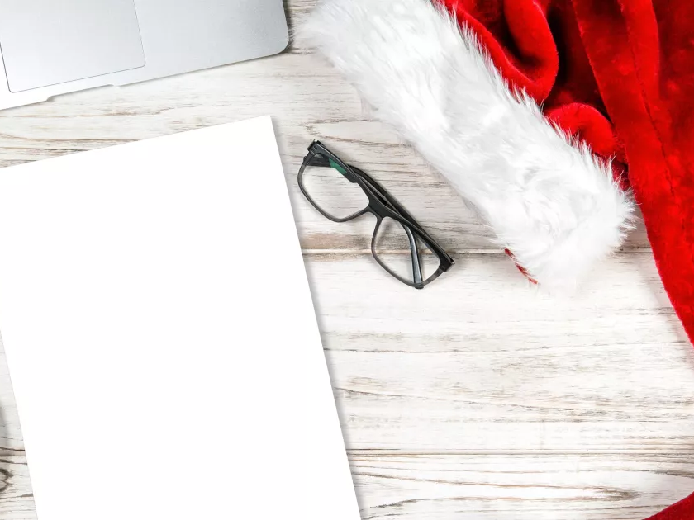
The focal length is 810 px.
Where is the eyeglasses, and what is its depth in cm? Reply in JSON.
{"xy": [376, 200], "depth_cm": 58.8}
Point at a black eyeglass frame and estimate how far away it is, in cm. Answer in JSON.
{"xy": [377, 210], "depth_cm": 59.1}
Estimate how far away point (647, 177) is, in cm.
55.8
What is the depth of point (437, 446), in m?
0.603
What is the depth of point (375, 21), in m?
0.543
